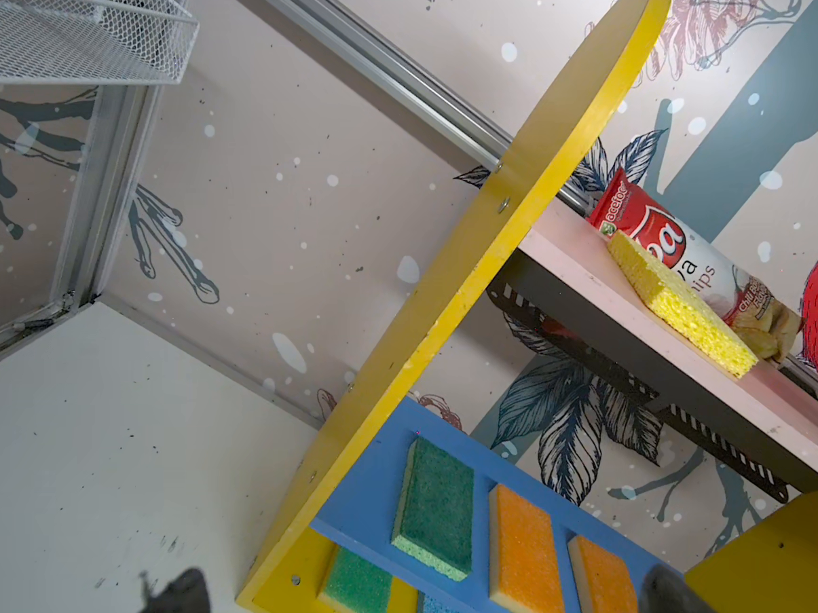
Give me a length estimate for the green sponge at 436,506. Answer: Around 11 cm long.
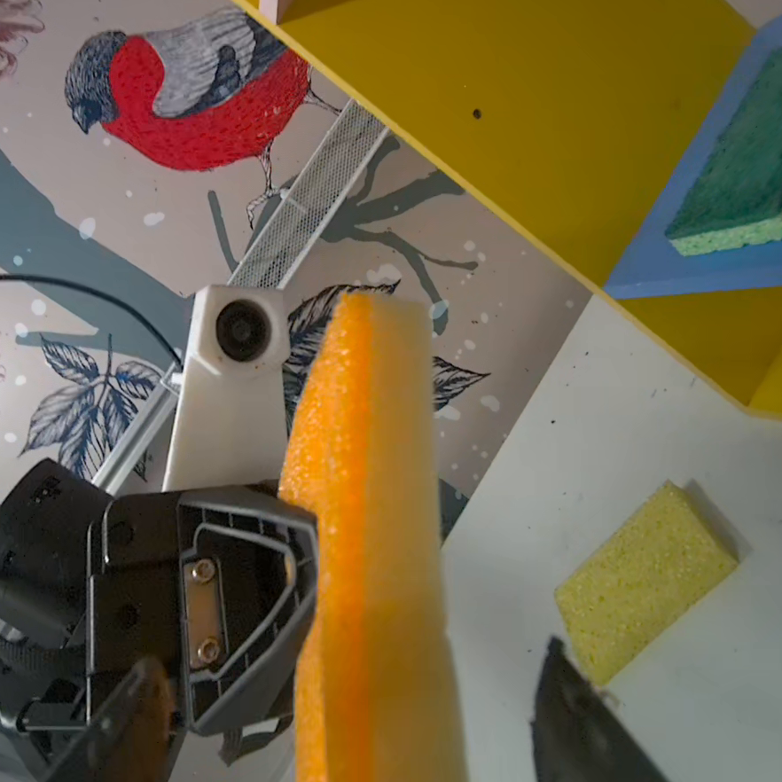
Give me a length estimate for the small yellow sponge at 664,559. Answer: Around 12 cm long.
